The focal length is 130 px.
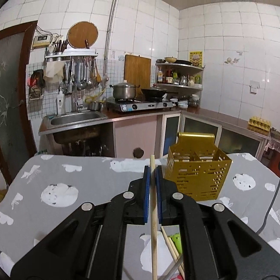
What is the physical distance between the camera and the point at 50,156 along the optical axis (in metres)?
0.458

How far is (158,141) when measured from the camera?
1.538m

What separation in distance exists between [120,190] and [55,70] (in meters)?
1.236

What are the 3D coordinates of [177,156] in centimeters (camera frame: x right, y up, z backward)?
(9.7, -4.4, -34.0)

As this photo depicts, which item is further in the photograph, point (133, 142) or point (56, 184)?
point (133, 142)

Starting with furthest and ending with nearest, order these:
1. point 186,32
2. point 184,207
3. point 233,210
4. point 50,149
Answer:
1. point 186,32
2. point 50,149
3. point 233,210
4. point 184,207

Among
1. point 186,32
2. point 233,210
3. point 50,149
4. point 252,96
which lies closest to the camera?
point 233,210

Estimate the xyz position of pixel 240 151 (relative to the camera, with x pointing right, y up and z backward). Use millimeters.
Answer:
(1035, -127, -1088)

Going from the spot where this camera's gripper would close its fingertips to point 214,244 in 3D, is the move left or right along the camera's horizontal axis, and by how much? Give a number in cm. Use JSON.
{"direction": "right", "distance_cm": 2.1}

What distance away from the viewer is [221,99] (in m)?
1.587

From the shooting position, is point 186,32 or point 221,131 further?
point 186,32

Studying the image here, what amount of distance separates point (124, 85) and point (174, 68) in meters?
1.008

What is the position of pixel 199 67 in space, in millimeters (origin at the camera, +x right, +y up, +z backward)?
(861, 1088, -1635)

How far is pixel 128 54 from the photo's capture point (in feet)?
4.779

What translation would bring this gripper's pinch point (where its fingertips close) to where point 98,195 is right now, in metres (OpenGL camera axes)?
(-0.127, -0.115, -0.193)

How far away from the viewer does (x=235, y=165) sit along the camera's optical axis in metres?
0.441

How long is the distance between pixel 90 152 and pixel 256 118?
197.6 cm

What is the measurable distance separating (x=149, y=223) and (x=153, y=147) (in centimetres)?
132.4

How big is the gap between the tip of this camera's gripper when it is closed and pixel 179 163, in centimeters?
15.3

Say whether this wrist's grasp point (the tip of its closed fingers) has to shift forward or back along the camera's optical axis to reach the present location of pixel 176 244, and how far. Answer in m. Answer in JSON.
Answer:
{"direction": "forward", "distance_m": 0.064}

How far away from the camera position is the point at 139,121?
1.296 m

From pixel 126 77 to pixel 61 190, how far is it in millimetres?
1563

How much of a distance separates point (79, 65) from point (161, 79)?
3.914 ft

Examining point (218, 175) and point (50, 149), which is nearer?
point (218, 175)

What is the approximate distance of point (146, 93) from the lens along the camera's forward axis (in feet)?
4.913

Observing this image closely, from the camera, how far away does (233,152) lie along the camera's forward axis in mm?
1159

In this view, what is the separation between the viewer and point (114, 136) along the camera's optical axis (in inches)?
44.97
